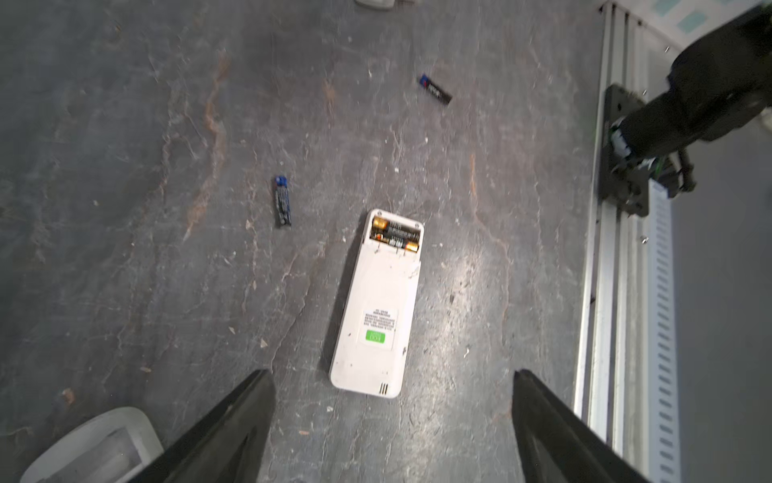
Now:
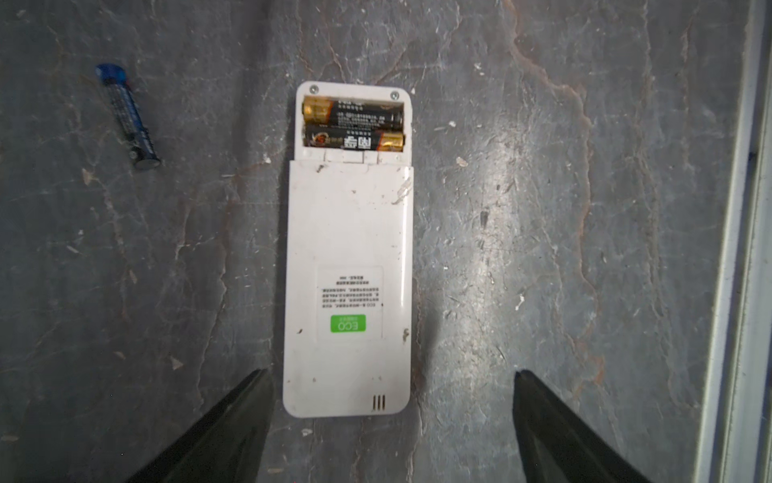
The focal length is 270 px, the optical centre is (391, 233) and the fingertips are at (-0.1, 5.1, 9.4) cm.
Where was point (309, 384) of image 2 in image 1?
[347, 367]
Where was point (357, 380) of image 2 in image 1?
[374, 371]
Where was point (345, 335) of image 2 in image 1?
[372, 342]
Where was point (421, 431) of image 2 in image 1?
[400, 425]
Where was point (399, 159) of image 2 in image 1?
[414, 256]
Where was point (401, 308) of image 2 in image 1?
[404, 335]
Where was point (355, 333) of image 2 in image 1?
[378, 343]
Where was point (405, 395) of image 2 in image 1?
[398, 388]
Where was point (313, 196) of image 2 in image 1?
[369, 264]
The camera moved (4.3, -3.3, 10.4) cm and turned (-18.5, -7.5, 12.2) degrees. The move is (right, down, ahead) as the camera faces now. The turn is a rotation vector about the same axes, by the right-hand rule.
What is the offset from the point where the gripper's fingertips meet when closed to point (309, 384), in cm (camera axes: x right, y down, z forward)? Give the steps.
Match in image 1: (347, 367)
Lens distortion: small
Corrected for the turn = (347, 367) rotated by (18.5, 7.5, -12.2) degrees = (403, 272)
Parallax in y = 272 - 384 = -112 px
Pixels from centre = 272 - 233 = 39 px
Depth = (focal length * move down - pixels from centre * move ahead) / parallax = (270 * (-3.3) - 39 * 10.4) / (-112) = (-891 - 405.6) / (-112) = -1296.6 / (-112) = 11.6 cm
Right of the camera ≈ -3.5 cm
Down from the camera ≈ 6.1 cm
From the fingertips = (right, down, depth) - fingertips = (-3.5, 6.1, 11.6) - (-0.1, 5.1, 9.4) = (-3.4, 1.0, 2.2) cm
Between the fingers? no
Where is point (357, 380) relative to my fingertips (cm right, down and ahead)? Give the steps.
Match in image 1: (374, 371)
Lens distortion: small
Corrected for the turn = (374, 371) rotated by (18.5, 7.5, -12.2) degrees = (427, 272)
Parallax in y = 272 - 380 = -108 px
Pixels from centre = 272 - 233 = 39 px
Depth = (focal length * move down - pixels from centre * move ahead) / parallax = (270 * (-3.3) - 39 * 10.4) / (-108) = (-891 - 405.6) / (-108) = -1296.6 / (-108) = 12.0 cm
Right of the camera ≈ -1.5 cm
Down from the camera ≈ 6.1 cm
From the fingertips = (right, down, depth) - fingertips = (-1.5, 6.1, 12.0) - (-0.1, 5.1, 9.4) = (-1.4, 1.0, 2.6) cm
Between the fingers? no
